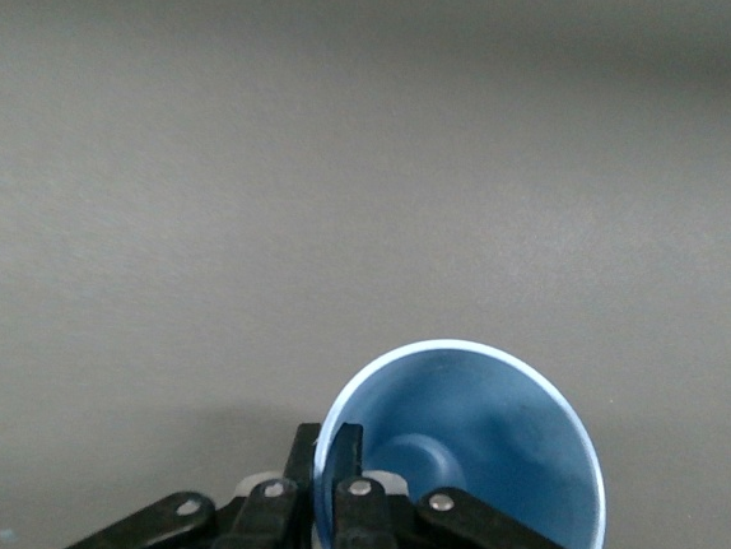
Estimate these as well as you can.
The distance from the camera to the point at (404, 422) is 21 cm.
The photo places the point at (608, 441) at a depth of 29 cm.
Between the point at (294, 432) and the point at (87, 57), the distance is 24 cm.
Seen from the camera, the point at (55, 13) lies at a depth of 28 cm.
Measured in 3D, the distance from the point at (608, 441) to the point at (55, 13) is 40 cm.
